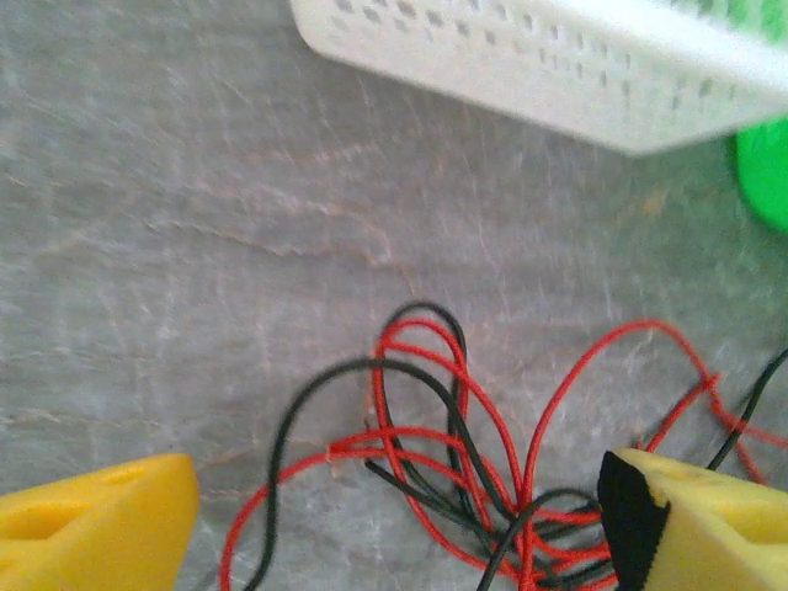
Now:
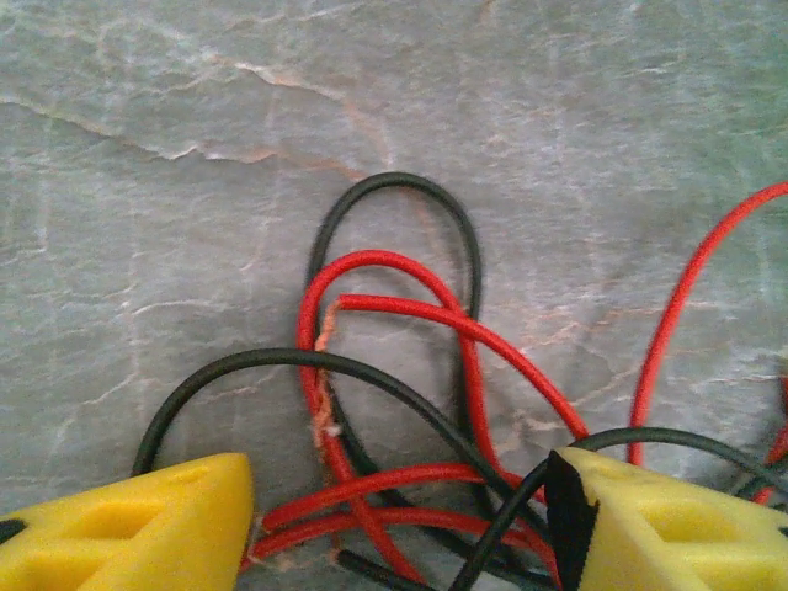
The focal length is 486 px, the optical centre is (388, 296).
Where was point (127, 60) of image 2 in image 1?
[257, 206]
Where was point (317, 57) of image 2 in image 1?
[348, 198]
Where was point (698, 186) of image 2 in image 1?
[565, 255]
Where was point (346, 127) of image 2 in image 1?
[365, 233]
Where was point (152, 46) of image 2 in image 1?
[268, 198]
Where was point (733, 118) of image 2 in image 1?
[584, 216]
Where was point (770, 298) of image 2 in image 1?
[613, 318]
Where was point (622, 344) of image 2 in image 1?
[523, 345]
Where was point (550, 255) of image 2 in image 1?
[478, 297]
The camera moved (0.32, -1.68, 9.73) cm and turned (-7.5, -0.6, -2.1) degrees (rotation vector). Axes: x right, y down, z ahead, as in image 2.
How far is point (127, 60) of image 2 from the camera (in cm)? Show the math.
Same point in image 1: (257, 206)
Lens distortion: small
Without the rotation = (257, 206) rotated by (7.5, 0.6, 2.1) degrees = (263, 134)
Disparity in x = 263 - 127 = 136 px
Pixels from centre = 263 - 388 = -125 px
Depth = (focal length * move right - pixels from centre * move ahead) / disparity = (486 * 0.32 - (-125) * 9.73) / 136 = (155.52 - (-1216.25)) / 136 = 1371.77 / 136 = 10.1 cm
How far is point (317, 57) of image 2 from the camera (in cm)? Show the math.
Same point in image 1: (348, 198)
Lens distortion: small
Without the rotation = (348, 198) rotated by (7.5, 0.6, 2.1) degrees = (357, 128)
Disparity in y = 128 - 57 = 71 px
Pixels from centre = 128 - 296 = -168 px
Depth = (focal length * move down - pixels from centre * move ahead) / disparity = (486 * (-1.68) - (-168) * 9.73) / 71 = (-816.48 - (-1634.64)) / 71 = 818.16 / 71 = 11.5 cm
